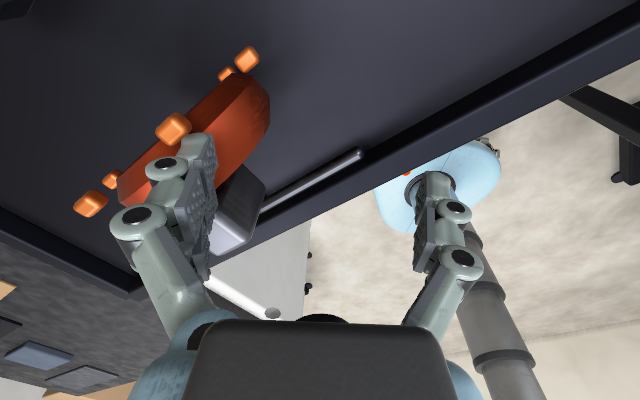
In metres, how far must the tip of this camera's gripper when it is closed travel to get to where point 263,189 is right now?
0.074

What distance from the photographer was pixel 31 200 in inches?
13.86

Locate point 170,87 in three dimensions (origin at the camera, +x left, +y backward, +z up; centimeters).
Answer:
(13.9, -24.8, 10.4)

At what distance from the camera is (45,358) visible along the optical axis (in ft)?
3.312

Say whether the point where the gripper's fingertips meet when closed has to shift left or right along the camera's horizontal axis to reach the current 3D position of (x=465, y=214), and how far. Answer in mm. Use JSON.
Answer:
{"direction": "right", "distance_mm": 65}

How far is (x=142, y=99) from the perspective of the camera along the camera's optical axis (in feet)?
0.842

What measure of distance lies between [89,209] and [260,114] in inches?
4.09

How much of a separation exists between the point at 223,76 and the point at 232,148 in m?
0.100

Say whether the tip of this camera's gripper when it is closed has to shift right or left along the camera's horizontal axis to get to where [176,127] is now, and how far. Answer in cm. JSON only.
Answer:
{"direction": "left", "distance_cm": 6.0}

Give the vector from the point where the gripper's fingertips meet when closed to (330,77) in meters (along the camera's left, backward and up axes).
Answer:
(-0.012, -0.091, 0.096)

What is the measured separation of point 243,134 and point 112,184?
0.399 feet

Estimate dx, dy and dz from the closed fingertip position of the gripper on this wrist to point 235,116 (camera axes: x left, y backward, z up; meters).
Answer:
(0.044, -0.003, 0.034)

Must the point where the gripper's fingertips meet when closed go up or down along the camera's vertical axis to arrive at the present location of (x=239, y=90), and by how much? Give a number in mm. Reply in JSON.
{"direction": "up", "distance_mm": 52}

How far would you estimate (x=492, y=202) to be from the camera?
4.708 feet

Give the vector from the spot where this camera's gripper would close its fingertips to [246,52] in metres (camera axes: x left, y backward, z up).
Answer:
(0.040, -0.009, 0.073)

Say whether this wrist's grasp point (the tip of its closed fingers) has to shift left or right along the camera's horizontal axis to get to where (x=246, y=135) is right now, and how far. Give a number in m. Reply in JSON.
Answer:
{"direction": "left", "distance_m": 0.039}

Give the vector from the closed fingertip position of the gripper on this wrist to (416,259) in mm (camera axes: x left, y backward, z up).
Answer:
(-43, 35, -37)

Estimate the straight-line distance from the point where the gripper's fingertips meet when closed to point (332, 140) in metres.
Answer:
0.141

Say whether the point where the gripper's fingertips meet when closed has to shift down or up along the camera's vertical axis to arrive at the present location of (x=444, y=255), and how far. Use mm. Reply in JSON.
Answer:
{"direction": "down", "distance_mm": 32}

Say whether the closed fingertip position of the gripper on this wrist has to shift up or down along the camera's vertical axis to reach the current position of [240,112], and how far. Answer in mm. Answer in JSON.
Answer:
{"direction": "up", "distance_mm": 37}
